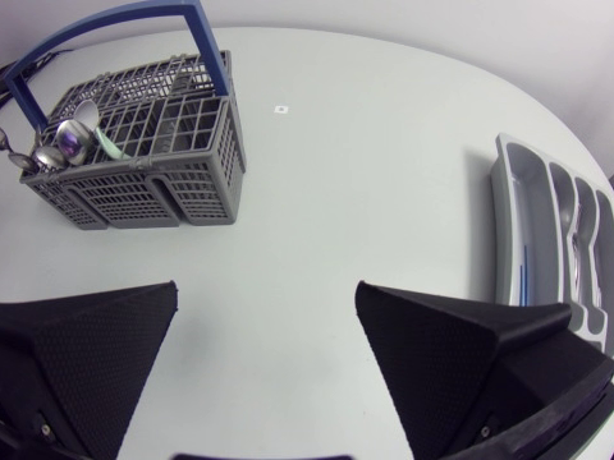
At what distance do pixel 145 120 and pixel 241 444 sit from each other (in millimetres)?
300

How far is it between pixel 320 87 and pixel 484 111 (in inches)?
11.42

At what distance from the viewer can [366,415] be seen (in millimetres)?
225

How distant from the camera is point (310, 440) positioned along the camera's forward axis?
21.3 cm

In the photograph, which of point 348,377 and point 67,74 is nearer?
point 348,377

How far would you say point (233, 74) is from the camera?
1.352 feet

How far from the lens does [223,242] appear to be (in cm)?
29.1

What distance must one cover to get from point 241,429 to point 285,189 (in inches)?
9.96

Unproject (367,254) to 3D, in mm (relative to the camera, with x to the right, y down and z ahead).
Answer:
(62, 25, 292)

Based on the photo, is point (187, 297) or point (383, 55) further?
point (383, 55)

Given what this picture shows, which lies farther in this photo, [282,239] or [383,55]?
[383,55]

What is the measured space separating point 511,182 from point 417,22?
39.3 cm

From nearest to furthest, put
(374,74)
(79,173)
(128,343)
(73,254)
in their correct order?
1. (128,343)
2. (79,173)
3. (73,254)
4. (374,74)

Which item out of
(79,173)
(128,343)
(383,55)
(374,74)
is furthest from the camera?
(383,55)

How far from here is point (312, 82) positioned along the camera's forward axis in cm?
40.5

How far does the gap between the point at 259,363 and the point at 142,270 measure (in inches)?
6.13

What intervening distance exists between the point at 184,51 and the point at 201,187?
0.403 meters

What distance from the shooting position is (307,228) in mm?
302

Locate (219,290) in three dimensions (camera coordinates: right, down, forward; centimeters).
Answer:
(-8.4, 6.0, 26.9)

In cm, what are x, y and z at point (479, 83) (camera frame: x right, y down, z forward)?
(34.8, -27.5, 44.5)

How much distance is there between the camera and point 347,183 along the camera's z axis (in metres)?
0.327

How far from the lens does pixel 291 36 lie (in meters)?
0.472

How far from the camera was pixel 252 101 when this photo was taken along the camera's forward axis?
38.3 centimetres
